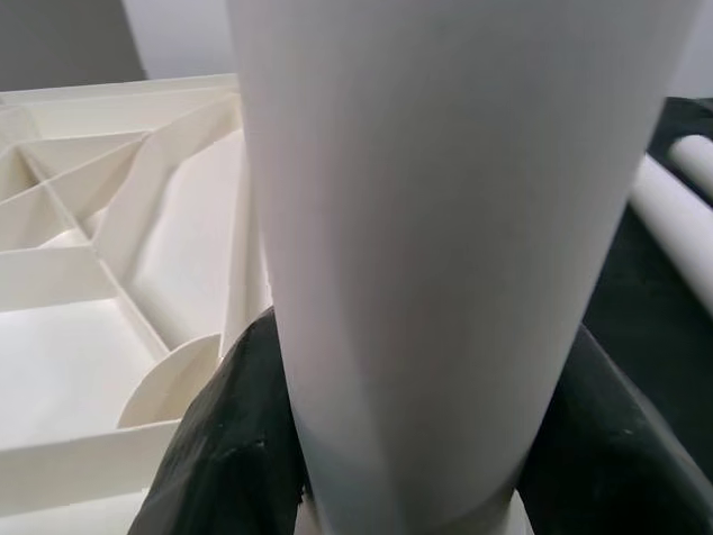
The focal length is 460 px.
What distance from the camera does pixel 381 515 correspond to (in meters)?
0.061

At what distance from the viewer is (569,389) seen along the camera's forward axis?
0.191 feet

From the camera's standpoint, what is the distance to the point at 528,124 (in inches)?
1.68

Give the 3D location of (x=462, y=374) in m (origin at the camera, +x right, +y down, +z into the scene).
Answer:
(0.012, 0.012, 0.051)

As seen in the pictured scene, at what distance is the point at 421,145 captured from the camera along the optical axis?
44 millimetres

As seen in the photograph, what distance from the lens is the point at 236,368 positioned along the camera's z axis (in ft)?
0.216

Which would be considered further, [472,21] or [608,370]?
[608,370]

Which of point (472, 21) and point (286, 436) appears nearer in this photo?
point (472, 21)

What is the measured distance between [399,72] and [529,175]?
0.016m

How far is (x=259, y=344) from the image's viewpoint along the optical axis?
68 mm

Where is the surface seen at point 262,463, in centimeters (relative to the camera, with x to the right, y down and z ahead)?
(-1.1, 2.4, 5.6)

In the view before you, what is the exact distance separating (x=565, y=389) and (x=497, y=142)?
0.113ft

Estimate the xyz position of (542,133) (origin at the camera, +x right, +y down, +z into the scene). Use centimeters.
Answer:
(1.8, -1.3, 4.3)

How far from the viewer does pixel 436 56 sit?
0.040 metres

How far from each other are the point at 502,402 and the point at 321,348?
0.87 inches

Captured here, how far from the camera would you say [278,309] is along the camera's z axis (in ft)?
0.192

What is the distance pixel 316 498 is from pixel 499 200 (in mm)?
50

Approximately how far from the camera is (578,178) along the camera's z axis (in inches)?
1.85
